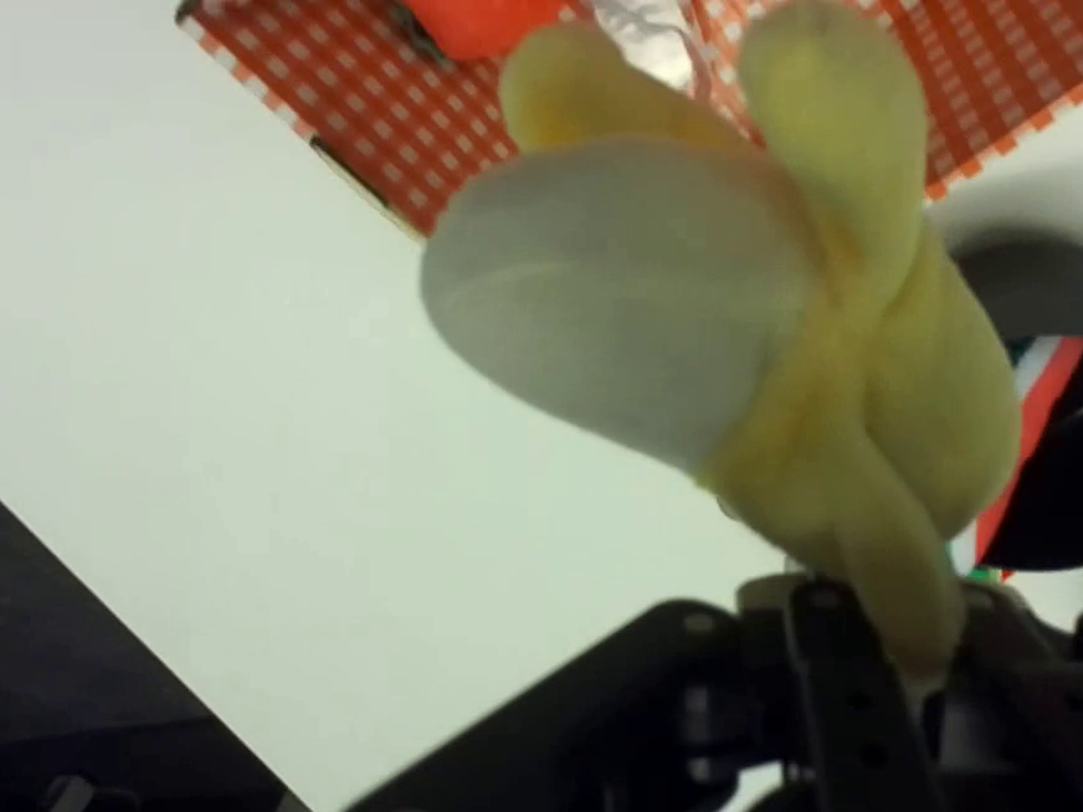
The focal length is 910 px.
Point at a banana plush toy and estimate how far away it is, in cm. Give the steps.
Pixel: (697, 283)
Opposite edges: (659, 459), (922, 98)
Size in pixels = √((922 − 659)² + (459 − 98)²) = 447 px
True size ≈ 6.2 cm
Depth = focal length × true size ÷ size in pixels = 910 × 6.2 ÷ 447 = 12.6 cm
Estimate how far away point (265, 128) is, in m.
0.38
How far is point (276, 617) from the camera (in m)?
0.60
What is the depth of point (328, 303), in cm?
42.9
